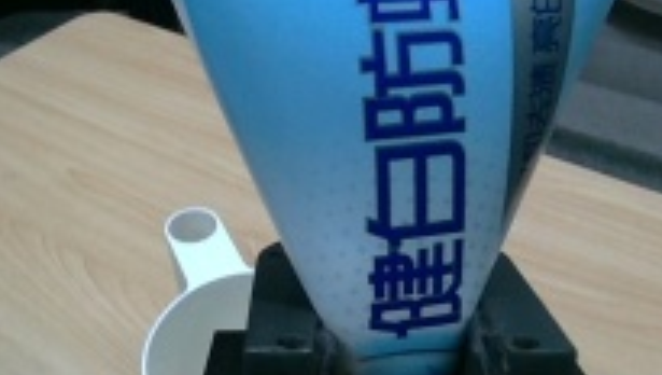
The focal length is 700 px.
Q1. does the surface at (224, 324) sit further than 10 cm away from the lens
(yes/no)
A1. yes

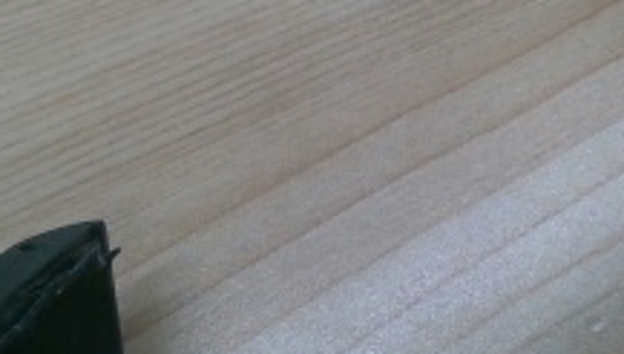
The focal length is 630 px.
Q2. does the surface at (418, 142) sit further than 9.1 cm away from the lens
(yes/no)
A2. yes

